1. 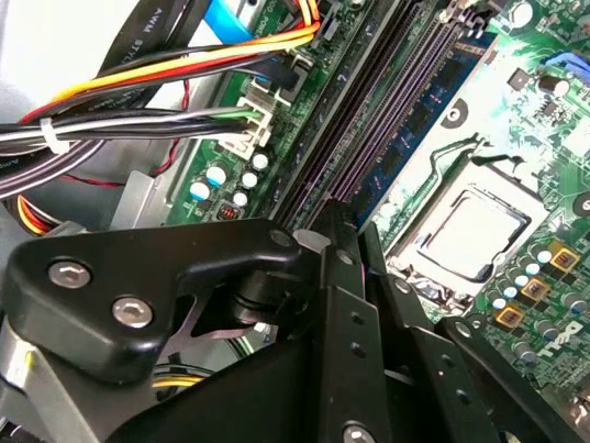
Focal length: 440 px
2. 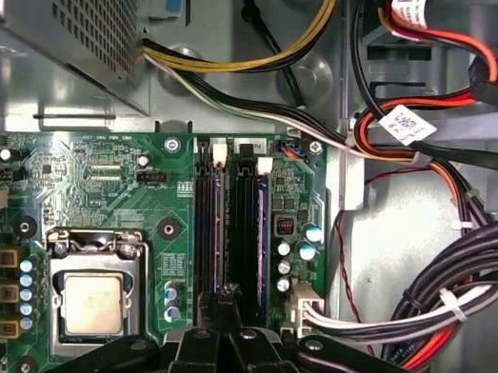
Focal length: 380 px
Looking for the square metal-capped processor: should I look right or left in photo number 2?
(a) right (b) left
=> b
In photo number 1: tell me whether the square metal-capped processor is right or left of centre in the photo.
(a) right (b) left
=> a
